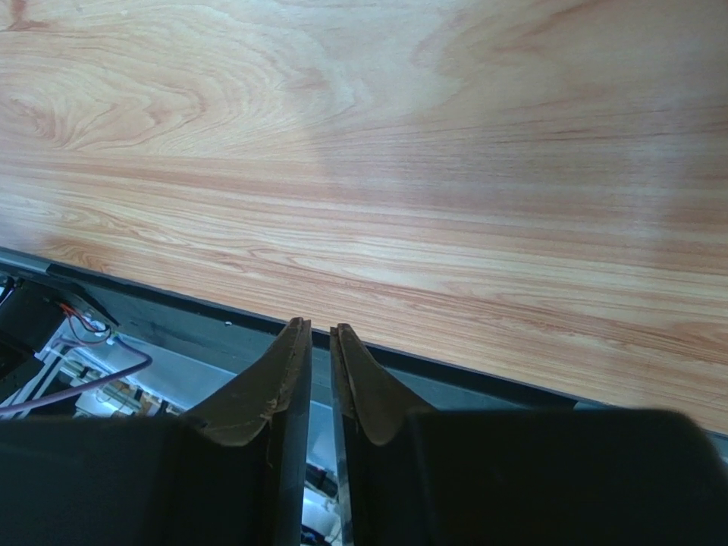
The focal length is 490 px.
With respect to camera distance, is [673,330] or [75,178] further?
[75,178]

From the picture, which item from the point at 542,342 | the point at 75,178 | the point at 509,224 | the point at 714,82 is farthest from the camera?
the point at 75,178

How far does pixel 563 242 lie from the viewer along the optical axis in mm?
150

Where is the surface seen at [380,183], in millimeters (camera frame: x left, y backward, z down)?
(-5, -160, -29)

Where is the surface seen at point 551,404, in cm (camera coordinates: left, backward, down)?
(-9.4, -25.6, 6.7)

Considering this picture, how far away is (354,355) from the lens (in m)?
0.111

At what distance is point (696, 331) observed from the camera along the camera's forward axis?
161 millimetres

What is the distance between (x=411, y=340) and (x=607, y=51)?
17.5 centimetres

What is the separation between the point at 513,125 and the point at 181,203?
16.3cm

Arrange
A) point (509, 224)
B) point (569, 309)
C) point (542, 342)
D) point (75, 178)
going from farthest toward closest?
point (75, 178)
point (542, 342)
point (569, 309)
point (509, 224)

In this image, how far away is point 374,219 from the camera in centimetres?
17.7

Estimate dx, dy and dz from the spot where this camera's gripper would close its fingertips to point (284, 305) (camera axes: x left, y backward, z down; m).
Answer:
(0.032, -0.135, 0.002)

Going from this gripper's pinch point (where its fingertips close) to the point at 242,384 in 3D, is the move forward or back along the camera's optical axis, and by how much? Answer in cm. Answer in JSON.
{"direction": "back", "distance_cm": 5.6}

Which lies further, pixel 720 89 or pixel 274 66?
pixel 274 66

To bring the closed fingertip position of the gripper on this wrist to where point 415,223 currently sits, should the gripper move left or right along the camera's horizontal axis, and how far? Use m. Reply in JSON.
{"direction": "right", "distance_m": 0.032}

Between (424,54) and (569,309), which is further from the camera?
(569,309)

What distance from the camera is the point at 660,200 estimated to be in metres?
0.125

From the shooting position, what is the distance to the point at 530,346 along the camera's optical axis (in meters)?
0.211

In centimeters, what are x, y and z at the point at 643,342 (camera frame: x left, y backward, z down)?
(-9.6, -17.7, 2.4)

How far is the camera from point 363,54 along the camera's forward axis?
12.1cm

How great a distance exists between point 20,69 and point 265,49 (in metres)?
0.125

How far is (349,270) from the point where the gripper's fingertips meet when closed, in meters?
0.072

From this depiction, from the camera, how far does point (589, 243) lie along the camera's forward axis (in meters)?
0.146

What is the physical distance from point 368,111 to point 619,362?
0.137 m

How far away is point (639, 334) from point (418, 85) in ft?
0.381

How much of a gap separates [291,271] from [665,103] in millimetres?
173

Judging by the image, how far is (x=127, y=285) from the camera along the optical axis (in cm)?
41.8
